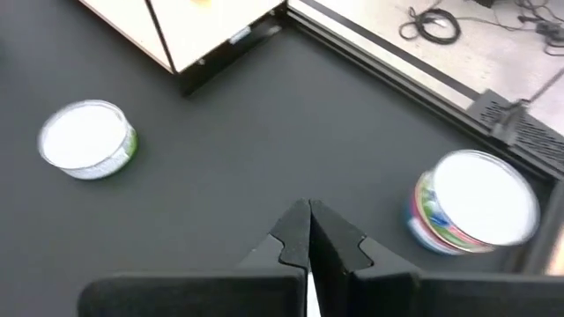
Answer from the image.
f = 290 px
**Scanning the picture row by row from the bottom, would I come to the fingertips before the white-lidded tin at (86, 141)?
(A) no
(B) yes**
(B) yes

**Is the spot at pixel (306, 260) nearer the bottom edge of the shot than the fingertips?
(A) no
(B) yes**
(B) yes

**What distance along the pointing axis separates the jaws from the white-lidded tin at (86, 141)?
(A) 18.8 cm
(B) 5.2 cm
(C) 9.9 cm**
(A) 18.8 cm

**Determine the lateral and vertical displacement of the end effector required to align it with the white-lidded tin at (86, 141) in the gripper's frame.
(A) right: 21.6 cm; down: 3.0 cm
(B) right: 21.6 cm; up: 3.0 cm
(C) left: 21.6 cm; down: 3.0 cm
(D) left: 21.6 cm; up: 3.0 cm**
(C) left: 21.6 cm; down: 3.0 cm

